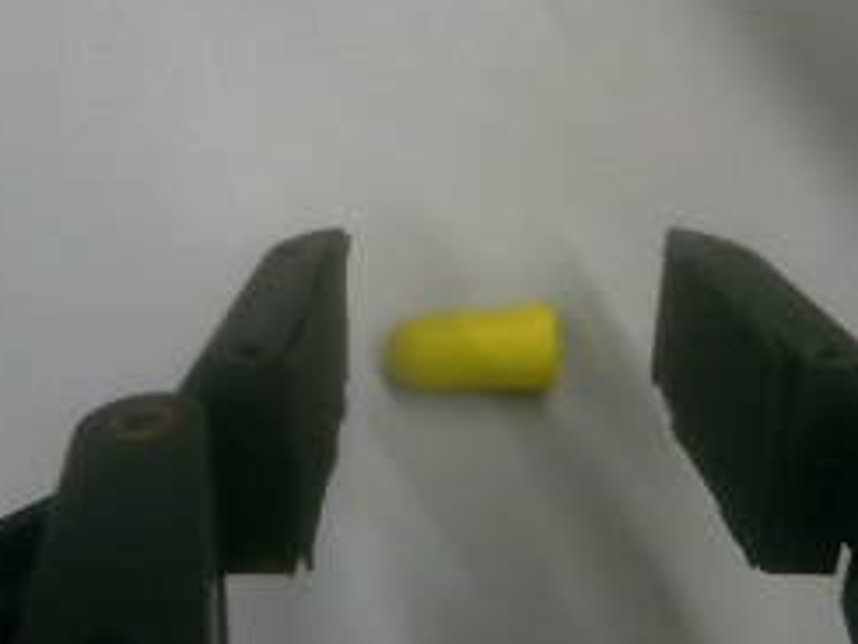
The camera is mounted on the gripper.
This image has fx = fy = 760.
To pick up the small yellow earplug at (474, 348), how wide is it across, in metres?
0.012 m
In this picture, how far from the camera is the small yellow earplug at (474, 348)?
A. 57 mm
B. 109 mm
B.
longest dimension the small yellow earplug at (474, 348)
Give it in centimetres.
2.5 cm
